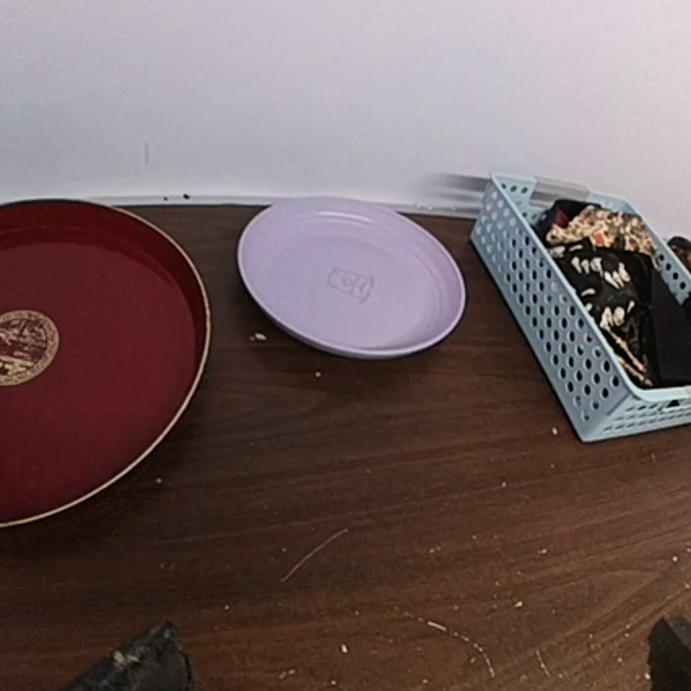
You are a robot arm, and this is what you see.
Q: How far do the arm's fingertips sit from the basket at [605, 405]?
A: Close to 0.36 m.
